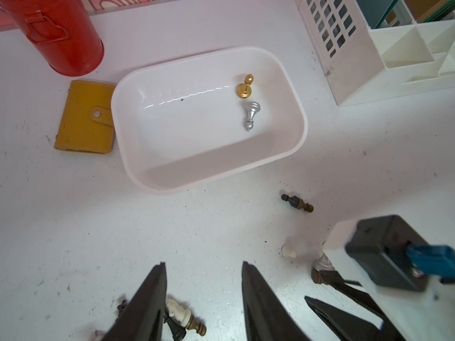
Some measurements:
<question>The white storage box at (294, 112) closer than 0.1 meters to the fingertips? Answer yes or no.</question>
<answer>no</answer>
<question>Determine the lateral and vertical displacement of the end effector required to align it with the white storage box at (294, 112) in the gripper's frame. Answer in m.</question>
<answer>right: 0.135 meters / up: 0.030 meters</answer>
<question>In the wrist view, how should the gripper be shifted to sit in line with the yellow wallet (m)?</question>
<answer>left: 0.172 meters / up: 0.021 meters</answer>
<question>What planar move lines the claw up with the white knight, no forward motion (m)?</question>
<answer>left: 0.028 meters / down: 0.168 meters</answer>
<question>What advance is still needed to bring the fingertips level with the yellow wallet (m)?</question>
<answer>0.220 meters</answer>
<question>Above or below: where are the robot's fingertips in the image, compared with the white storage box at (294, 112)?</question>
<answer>below</answer>
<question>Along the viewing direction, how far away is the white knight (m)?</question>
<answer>0.236 meters</answer>
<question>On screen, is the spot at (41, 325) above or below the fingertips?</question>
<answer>below</answer>
